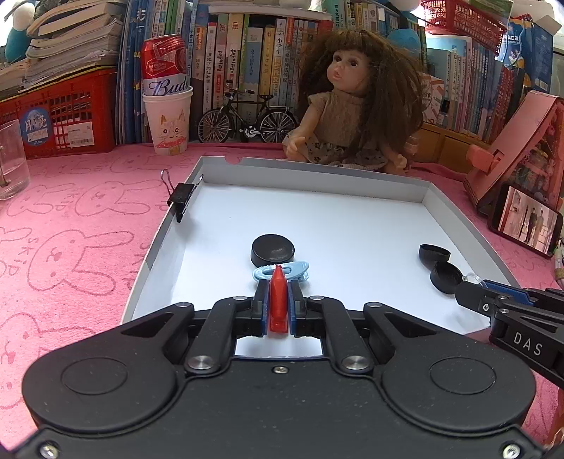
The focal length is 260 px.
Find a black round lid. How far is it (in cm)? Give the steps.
Location: (272, 249)
Edge pixels: (250, 252), (293, 245)
Size in pixels = sqrt((293 - 250)^2 + (252 - 245)^2) = 44 px
True size ≈ 3.4 cm
Distance from the camera = focal length * true size / size in pixels = 260 * 3.4 / 44 = 20.1 cm
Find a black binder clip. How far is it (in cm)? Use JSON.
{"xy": [181, 198], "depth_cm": 20.5}
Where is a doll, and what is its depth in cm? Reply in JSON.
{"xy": [356, 102], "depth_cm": 33.4}
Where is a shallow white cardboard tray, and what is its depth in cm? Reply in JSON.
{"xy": [353, 177], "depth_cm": 30.9}
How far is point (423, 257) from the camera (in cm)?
22.6
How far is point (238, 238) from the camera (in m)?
0.22
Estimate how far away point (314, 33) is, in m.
0.36
